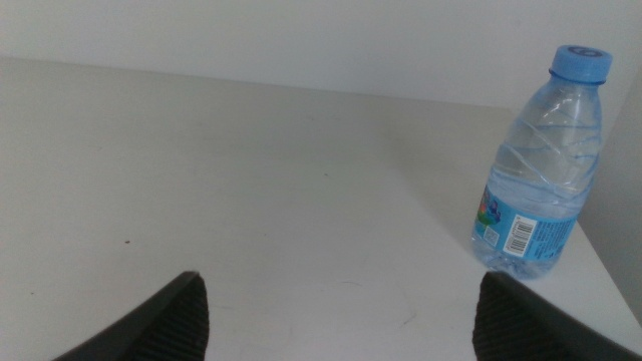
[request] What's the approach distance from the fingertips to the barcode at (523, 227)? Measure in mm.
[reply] 183
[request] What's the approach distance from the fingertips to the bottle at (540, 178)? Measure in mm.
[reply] 181
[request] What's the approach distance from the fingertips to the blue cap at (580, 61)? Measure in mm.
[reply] 174
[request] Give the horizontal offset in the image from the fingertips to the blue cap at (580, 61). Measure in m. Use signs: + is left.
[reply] -0.144
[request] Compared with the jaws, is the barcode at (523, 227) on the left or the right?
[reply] right
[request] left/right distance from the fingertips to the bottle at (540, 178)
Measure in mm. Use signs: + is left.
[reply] -136
